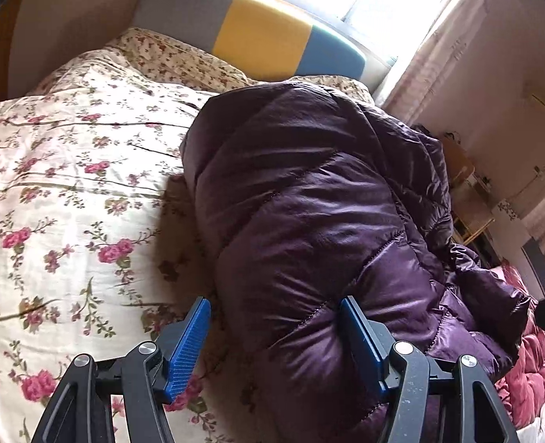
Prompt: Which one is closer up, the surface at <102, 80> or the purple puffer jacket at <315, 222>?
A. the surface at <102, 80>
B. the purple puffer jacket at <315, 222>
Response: B

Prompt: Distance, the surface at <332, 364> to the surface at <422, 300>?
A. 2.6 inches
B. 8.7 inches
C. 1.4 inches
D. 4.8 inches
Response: A

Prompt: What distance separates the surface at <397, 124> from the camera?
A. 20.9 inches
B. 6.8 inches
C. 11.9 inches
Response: B

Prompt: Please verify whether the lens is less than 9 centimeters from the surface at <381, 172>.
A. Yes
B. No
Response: B

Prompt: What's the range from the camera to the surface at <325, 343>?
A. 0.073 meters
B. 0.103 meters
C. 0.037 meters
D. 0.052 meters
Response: B

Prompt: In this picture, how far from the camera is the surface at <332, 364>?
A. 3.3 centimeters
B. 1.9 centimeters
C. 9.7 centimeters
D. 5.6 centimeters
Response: C

